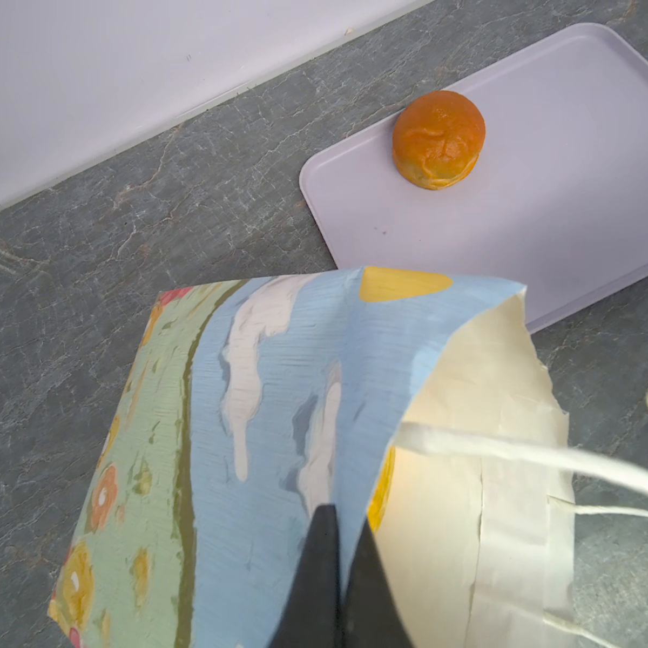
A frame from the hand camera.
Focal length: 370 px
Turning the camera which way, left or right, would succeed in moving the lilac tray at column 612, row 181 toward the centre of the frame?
Right
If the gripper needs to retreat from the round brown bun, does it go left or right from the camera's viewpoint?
Left
